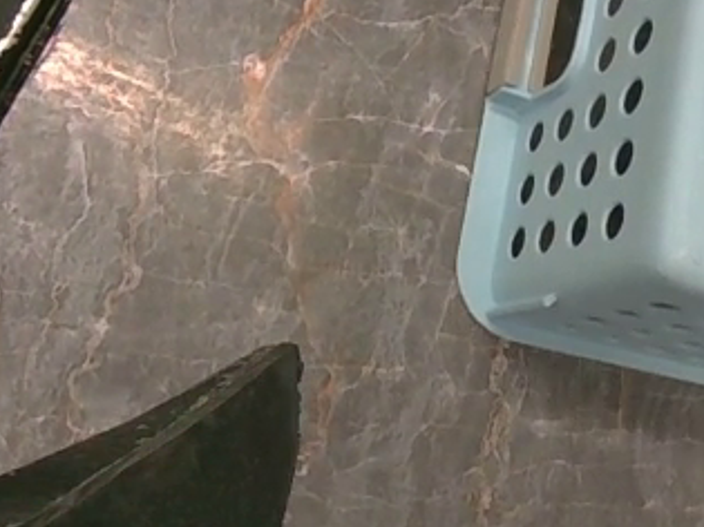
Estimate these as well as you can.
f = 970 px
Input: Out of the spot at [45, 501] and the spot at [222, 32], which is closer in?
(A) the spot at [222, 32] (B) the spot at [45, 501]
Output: (B) the spot at [45, 501]
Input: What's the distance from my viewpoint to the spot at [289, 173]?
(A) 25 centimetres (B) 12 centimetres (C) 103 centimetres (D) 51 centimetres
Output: (A) 25 centimetres
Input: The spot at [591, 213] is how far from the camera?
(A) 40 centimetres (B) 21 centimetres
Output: (B) 21 centimetres
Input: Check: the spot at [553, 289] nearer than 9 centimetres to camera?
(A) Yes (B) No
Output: (B) No
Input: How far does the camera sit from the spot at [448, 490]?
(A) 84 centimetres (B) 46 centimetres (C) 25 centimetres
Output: (C) 25 centimetres
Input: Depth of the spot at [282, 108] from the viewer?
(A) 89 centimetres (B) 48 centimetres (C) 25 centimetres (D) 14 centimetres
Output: (C) 25 centimetres
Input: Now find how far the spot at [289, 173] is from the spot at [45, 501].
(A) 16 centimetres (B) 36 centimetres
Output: (A) 16 centimetres
